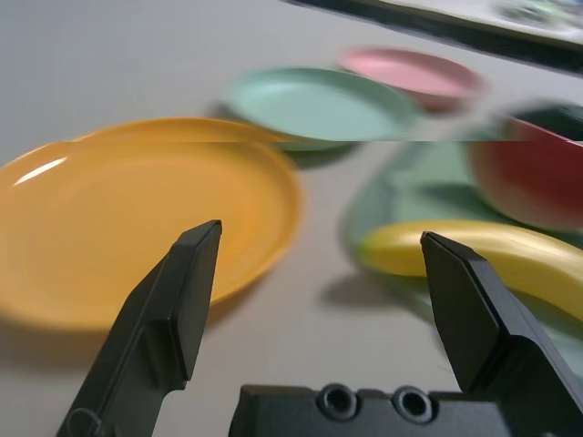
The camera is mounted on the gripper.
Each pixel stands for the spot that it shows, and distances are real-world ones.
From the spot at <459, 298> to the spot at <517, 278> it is 4 inches.
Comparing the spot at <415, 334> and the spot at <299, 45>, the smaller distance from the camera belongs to the spot at <415, 334>.
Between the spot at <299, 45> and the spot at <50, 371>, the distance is 20 inches.
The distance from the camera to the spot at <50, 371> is 6 inches.
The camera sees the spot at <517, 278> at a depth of 7 inches.
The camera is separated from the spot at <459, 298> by 4 inches.
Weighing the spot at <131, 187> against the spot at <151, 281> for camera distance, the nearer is the spot at <151, 281>.
